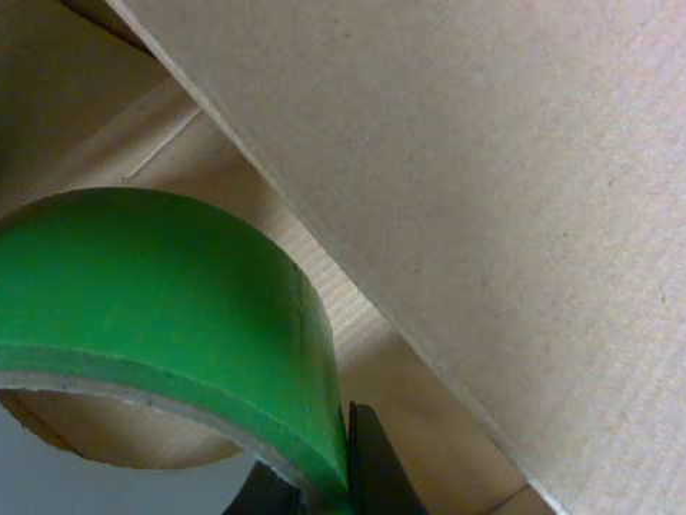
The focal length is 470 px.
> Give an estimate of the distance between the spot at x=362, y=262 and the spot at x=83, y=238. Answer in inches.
about 1.8 inches
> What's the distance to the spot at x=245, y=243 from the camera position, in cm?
about 8.9 centimeters
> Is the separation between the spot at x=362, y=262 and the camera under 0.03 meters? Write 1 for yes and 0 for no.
0
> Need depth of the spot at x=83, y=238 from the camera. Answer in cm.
about 7.2 centimeters
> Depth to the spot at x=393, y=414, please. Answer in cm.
about 17.4 centimeters
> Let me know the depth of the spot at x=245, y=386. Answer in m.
about 0.061 meters
